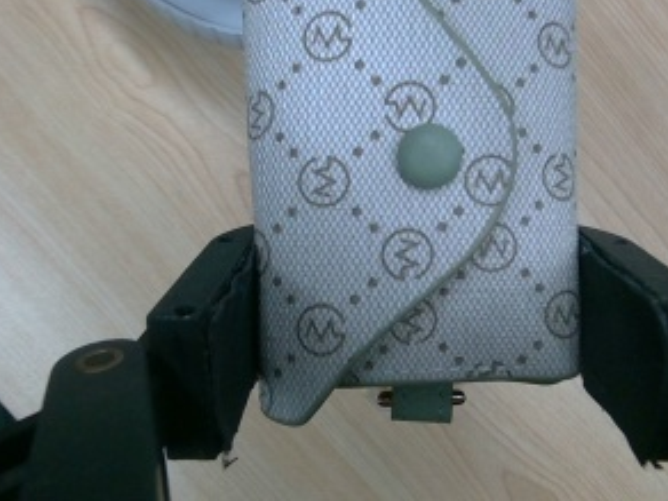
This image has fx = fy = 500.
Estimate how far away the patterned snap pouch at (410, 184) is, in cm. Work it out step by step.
Real size: about 5.3 cm
Edge pixels: (255, 189), (575, 180)
Size in pixels = sqrt((575 - 255)^2 + (189 - 180)^2) = 320 px
Distance = focal length * real size / size in pixels = 500 * 5.3 / 320 = 8.3 cm
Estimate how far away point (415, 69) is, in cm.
7.6
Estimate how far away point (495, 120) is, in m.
0.076
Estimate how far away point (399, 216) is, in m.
0.077
